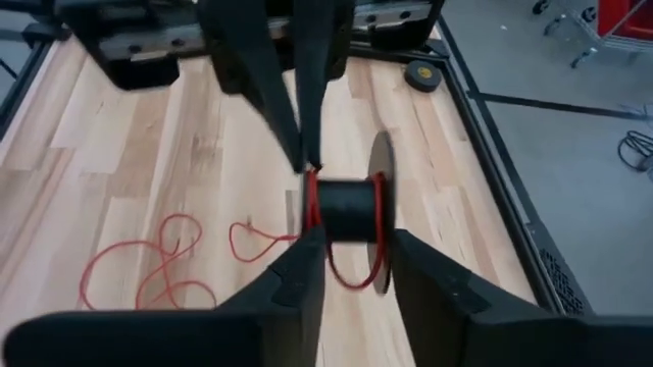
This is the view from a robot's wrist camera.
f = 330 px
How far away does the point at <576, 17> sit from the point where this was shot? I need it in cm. It's 263.6 cm away.
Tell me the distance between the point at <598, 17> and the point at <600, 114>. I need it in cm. Close to 78.9 cm.
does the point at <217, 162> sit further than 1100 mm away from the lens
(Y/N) N.
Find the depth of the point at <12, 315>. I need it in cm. I'd estimate 33.1 cm.
